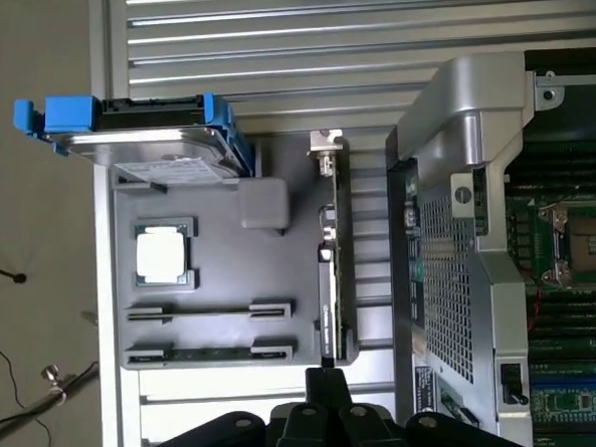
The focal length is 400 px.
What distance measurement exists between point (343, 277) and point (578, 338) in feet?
0.69

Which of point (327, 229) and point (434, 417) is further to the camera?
point (327, 229)

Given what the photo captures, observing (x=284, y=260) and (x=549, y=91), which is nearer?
(x=549, y=91)

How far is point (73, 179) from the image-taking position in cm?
127.2

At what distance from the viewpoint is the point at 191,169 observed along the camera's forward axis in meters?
0.29

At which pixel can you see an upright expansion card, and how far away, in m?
(333, 279), 0.283 m

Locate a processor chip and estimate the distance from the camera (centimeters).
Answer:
[162, 255], 35.0 centimeters

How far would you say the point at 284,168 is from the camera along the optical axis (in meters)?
0.37

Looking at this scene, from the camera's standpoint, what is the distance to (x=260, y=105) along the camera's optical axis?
1.250ft

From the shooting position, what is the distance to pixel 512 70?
20.2 cm

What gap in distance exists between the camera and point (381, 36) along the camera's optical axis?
1.255ft

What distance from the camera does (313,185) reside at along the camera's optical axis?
36.6cm

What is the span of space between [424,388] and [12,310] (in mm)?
1370

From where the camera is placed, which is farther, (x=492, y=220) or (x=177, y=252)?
(x=177, y=252)

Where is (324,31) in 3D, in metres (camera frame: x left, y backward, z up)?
(-0.025, -0.385, 0.185)

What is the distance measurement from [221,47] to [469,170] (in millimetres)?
278

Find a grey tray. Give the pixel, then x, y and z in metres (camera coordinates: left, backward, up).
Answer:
(215,249), at (0.076, -0.363, -0.024)

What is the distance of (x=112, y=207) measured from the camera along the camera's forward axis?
37.9 centimetres

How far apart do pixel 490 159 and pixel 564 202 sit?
197mm

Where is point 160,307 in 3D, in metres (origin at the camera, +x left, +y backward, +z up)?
(0.120, -0.340, -0.074)
